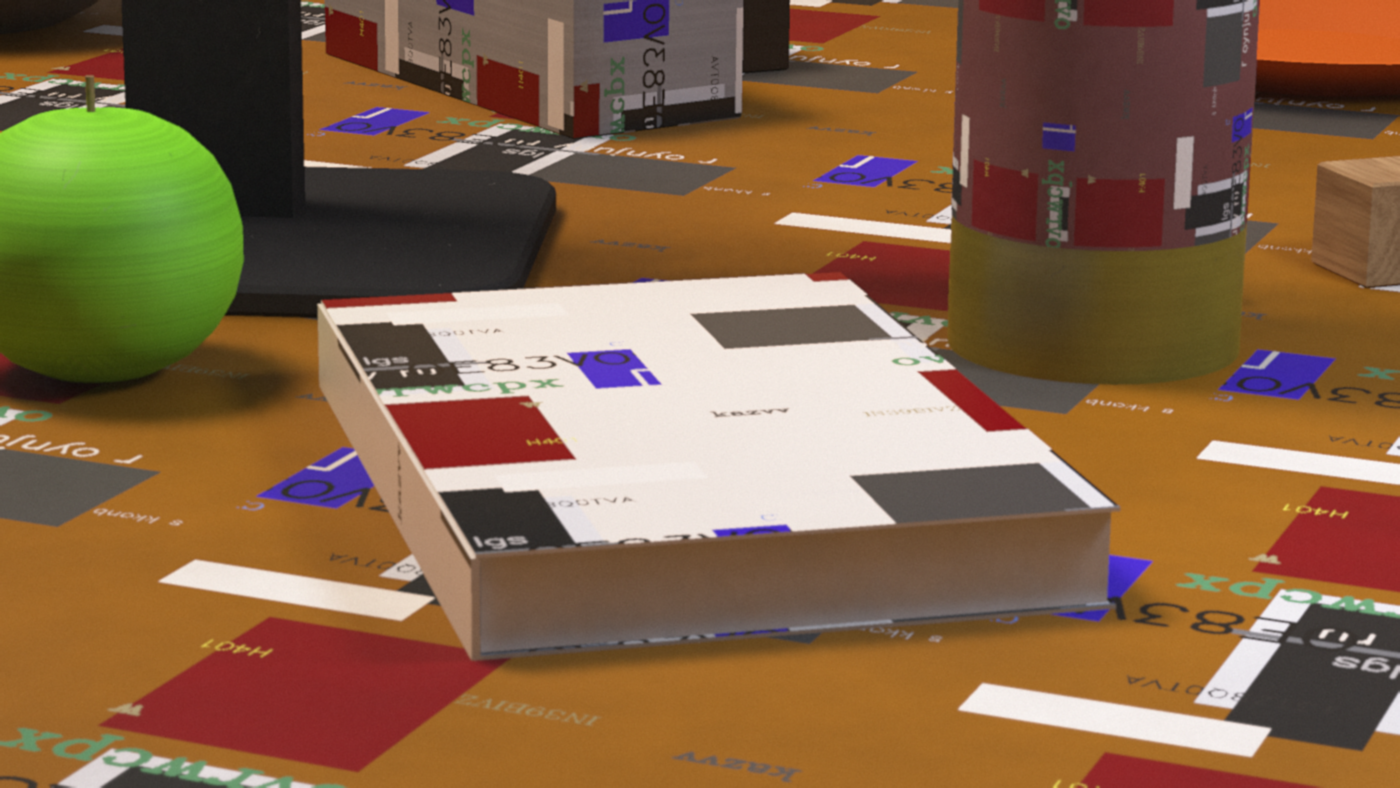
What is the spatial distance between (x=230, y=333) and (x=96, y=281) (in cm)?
9.8

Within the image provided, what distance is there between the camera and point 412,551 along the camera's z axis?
86.0cm

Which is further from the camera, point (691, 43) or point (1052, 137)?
point (691, 43)

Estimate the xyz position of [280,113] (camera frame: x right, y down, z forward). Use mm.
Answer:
(-138, -92, 1146)

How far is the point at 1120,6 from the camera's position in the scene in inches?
38.61

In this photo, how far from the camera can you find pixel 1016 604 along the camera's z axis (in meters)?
0.824

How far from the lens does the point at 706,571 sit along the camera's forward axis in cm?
80.1

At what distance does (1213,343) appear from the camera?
1023mm

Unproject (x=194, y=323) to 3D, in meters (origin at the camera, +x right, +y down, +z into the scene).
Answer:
(-0.143, -0.020, 0.984)

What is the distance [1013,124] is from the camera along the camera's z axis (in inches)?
39.45

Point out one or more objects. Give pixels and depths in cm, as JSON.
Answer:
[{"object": "book", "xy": [699, 466], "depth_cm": 84.8}]

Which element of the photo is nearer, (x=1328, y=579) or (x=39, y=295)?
(x=1328, y=579)

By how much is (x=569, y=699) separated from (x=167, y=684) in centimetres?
9.0

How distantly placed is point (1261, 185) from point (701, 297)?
1.098 ft

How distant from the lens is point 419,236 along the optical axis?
1.133 metres

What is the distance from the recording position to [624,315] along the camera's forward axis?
982 mm

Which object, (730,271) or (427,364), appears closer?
(427,364)

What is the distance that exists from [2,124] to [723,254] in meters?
0.336
